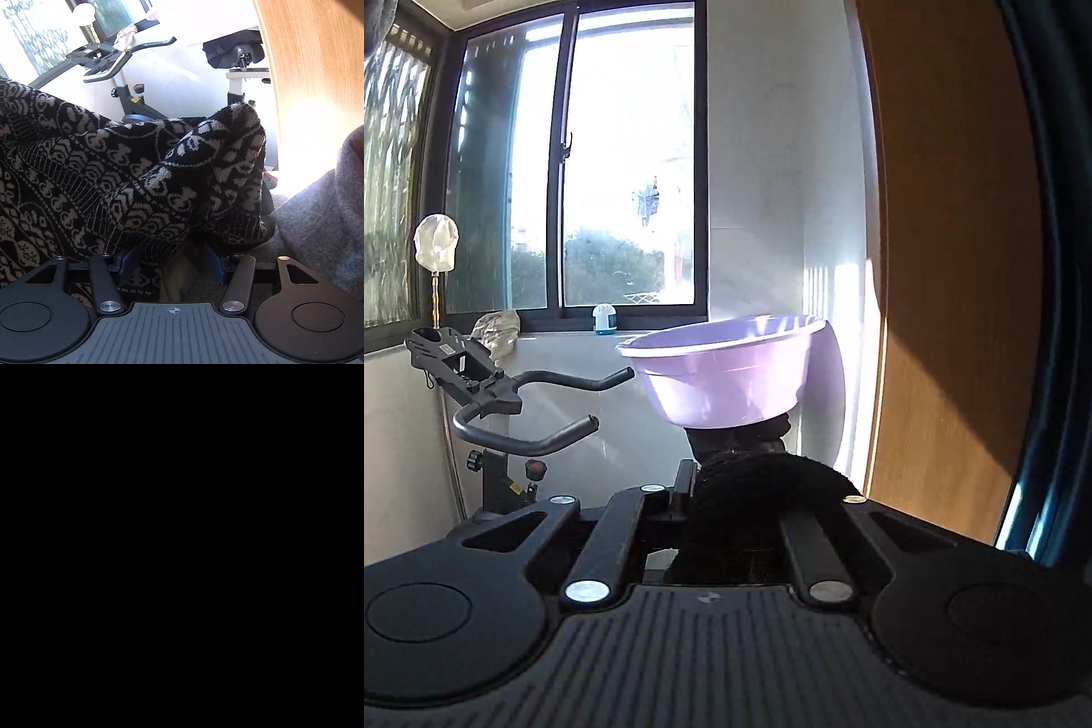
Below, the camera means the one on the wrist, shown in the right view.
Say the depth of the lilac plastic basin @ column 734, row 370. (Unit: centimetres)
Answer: Roughly 72.8 cm
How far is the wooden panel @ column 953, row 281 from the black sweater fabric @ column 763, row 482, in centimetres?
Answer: Roughly 55.3 cm
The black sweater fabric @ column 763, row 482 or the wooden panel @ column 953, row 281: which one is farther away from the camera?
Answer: The wooden panel
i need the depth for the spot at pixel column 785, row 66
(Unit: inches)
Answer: Roughly 38.3 in
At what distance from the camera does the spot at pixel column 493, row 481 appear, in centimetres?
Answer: Roughly 87.4 cm
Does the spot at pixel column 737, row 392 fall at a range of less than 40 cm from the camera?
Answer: No
